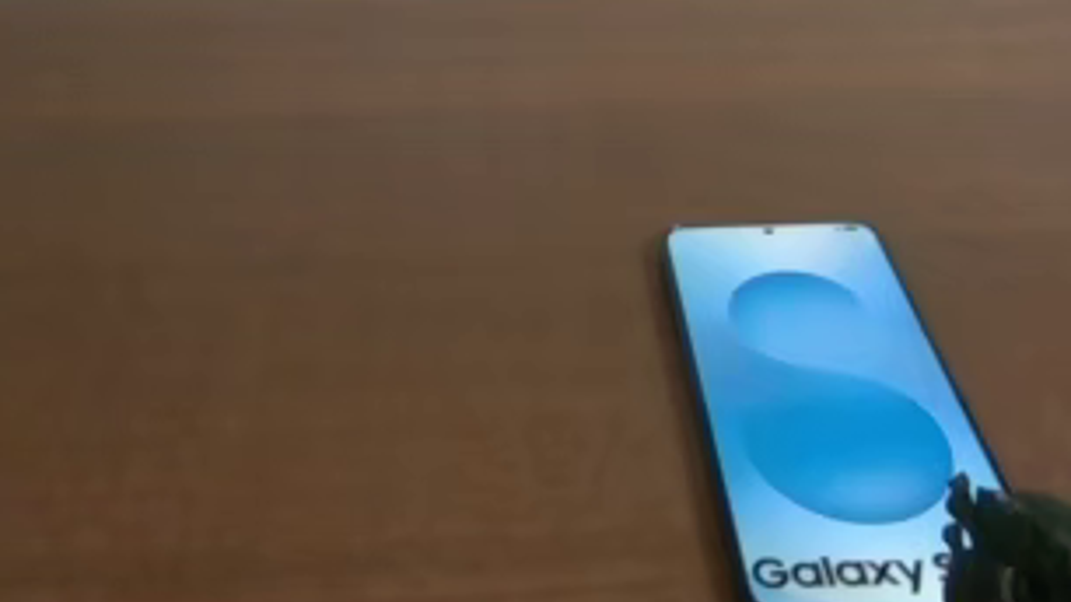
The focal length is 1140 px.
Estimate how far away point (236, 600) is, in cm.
28.8
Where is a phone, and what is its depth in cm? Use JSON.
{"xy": [845, 435], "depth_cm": 31.8}
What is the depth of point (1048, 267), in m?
0.393
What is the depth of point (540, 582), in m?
0.290
